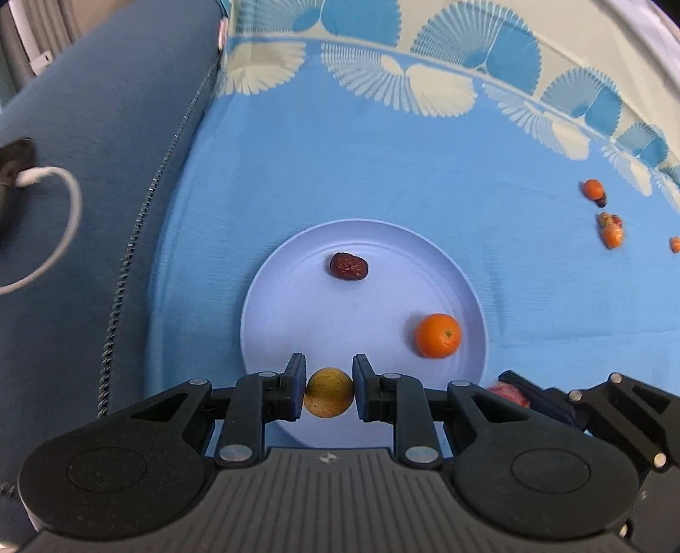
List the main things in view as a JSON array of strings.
["black gripper", "yellowish round fruit", "lavender-blue plate", "dark red date", "orange fruit", "blue fan-patterned cloth", "white cable", "dark blue upholstery with a zipper"]
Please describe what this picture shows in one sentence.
A black gripper holds a small round yellowish fruit over a pale lavender-blue plate with a dark red date and a small orange fruit on it, all on a blue cloth with a fan pattern.
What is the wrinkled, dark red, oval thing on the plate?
It looks like a dried red date.
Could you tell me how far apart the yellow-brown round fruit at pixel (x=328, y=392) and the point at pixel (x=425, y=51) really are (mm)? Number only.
564
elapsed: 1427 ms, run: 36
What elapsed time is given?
1427 ms
